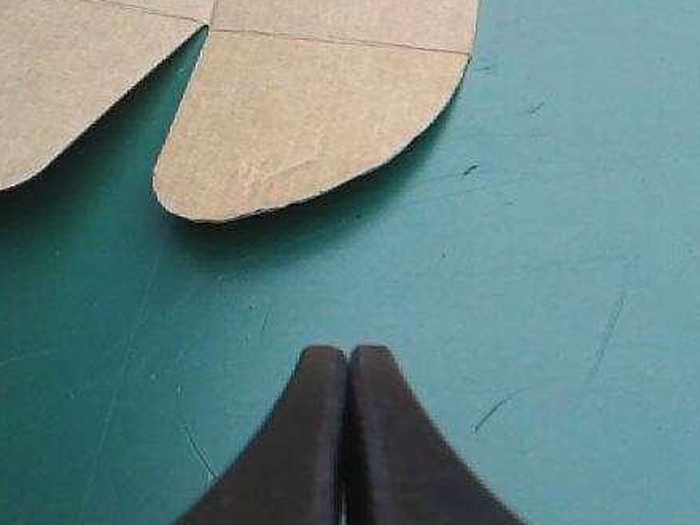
pixel [48, 193] distance from viewpoint: 0.27 metres
pixel [306, 363] depth from viewpoint: 0.11 metres
direct distance pixel [81, 334]–pixel [210, 220]: 0.05 metres
pixel [210, 220] distance from viewpoint: 0.25 metres
estimated depth of pixel [81, 334]: 0.25 metres
pixel [342, 283] depth estimate: 0.25 metres
pixel [306, 363] to pixel [342, 283] straight line: 0.14 metres
pixel [676, 285] depth estimate: 0.24 metres
